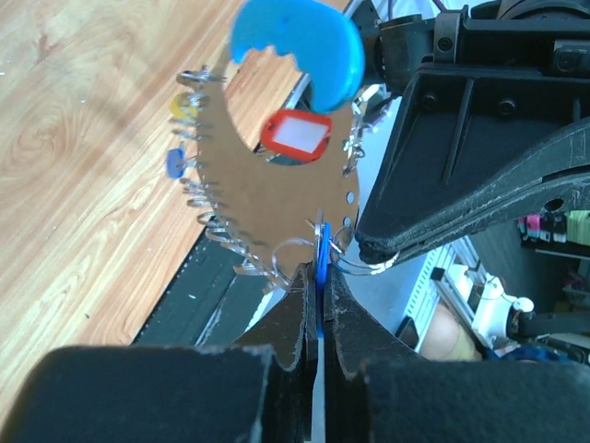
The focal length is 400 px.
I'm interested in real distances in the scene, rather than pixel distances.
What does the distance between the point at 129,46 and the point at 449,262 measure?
746 millimetres

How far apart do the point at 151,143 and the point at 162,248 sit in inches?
4.04

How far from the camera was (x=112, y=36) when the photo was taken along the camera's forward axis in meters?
0.35

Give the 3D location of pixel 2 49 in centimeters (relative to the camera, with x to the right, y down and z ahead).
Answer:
(-21.1, -12.4, 30.2)

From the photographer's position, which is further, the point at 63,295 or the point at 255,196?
the point at 63,295

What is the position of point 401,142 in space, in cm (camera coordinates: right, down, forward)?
(4.1, -3.1, 15.2)

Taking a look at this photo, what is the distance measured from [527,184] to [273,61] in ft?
1.29

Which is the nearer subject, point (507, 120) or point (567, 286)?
point (507, 120)

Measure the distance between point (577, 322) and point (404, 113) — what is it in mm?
1042

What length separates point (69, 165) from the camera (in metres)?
0.34

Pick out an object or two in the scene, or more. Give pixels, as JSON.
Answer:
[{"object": "bright blue band", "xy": [299, 41]}, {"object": "wire ring", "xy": [359, 266]}]

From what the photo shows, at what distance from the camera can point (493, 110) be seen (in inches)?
5.95

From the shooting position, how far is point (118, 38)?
354mm

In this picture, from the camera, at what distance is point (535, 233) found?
410.3 cm

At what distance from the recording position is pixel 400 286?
2.424ft

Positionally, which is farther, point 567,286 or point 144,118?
point 567,286

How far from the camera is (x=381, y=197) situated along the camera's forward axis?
137 millimetres

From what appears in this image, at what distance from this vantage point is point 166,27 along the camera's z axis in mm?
381
